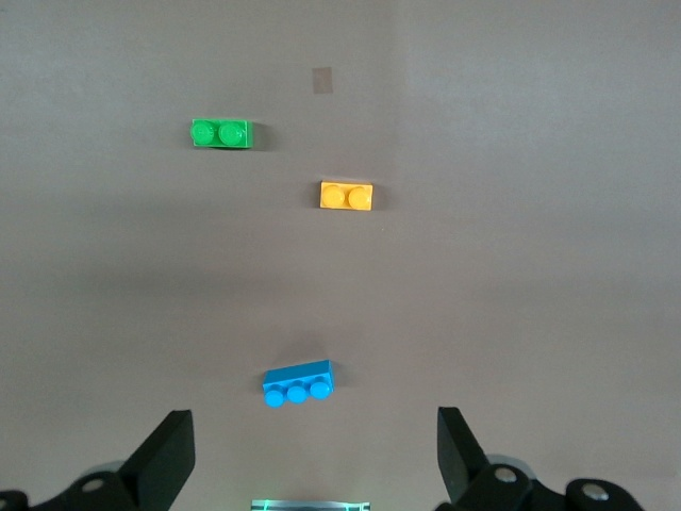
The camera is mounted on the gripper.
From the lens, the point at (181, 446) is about 13.9 cm away.
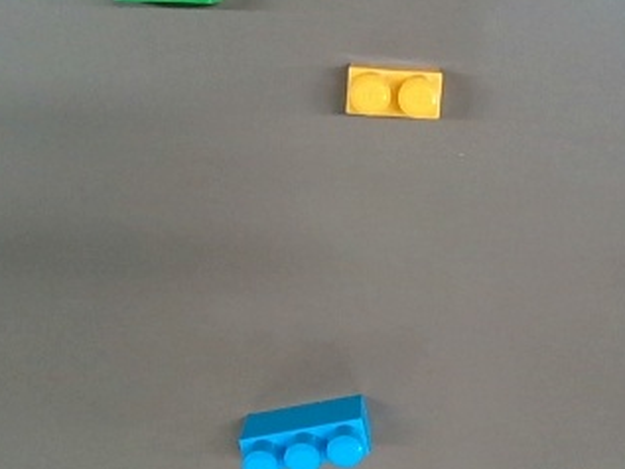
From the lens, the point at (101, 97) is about 54.8 cm away.
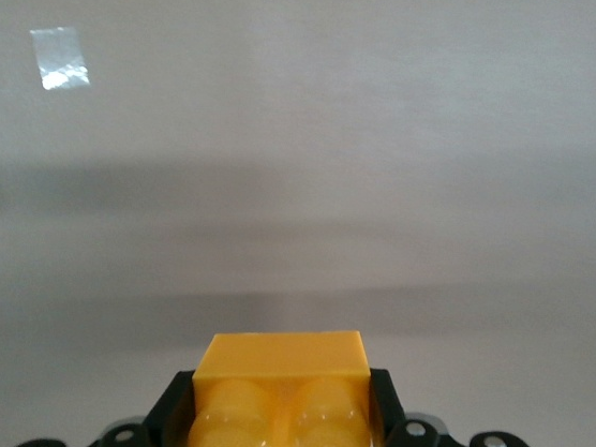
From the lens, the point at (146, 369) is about 26.5 cm away.
